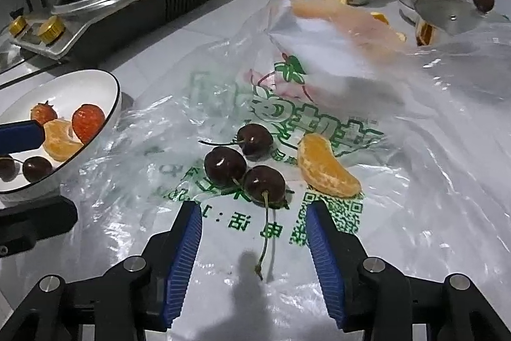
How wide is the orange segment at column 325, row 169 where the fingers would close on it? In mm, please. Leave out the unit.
26
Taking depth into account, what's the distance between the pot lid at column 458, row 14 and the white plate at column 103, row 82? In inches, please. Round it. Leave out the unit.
16
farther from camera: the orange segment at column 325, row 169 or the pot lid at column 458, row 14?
pot lid
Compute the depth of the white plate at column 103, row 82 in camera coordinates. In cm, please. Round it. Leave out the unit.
29
